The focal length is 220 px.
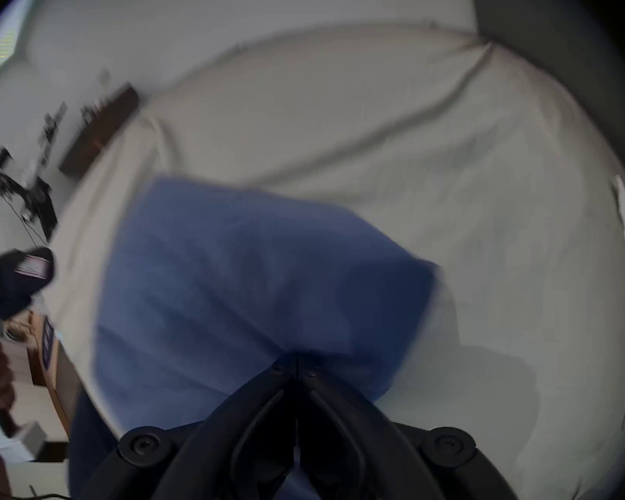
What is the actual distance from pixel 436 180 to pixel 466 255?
0.201 ft

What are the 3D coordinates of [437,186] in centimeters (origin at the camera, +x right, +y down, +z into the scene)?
(9.4, -4.9, 14.4)

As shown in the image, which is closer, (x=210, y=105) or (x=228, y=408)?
(x=228, y=408)

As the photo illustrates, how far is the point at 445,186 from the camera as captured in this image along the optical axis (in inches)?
5.60

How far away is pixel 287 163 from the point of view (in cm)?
19.0

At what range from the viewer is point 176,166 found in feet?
0.838

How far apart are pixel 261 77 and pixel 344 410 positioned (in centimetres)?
51.3

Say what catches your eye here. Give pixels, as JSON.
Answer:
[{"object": "shirt", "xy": [248, 291]}]

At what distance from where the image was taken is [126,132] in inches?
24.47

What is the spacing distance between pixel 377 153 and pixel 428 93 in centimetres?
14.7

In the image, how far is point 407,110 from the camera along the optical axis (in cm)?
19.3

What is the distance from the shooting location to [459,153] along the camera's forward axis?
0.153 meters

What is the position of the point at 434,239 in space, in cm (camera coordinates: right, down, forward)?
(8.1, -0.8, 13.2)

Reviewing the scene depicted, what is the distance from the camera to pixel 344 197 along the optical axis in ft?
0.517

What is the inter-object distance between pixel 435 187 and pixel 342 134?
0.330 feet

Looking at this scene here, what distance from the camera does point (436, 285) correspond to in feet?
0.399

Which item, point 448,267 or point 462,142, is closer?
point 448,267
